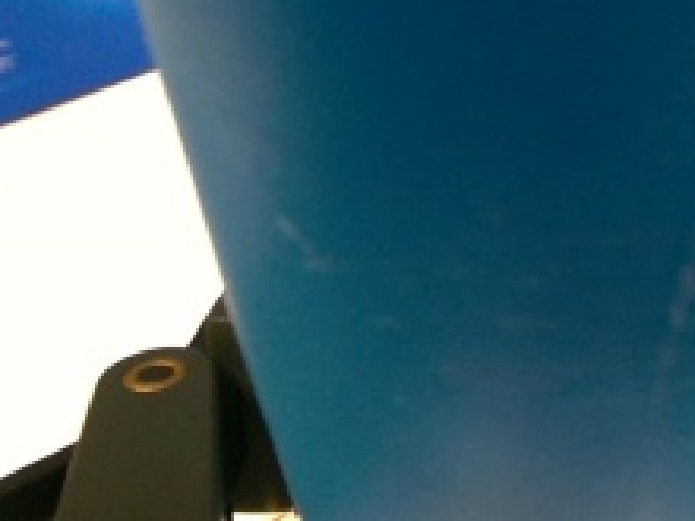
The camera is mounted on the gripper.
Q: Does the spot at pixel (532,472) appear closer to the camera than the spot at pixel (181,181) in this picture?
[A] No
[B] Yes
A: B
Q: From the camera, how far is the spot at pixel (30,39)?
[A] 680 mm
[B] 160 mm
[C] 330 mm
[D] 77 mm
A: C
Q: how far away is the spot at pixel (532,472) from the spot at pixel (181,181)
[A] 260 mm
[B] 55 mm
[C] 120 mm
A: A
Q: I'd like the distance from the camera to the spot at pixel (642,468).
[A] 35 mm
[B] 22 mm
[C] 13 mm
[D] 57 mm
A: D
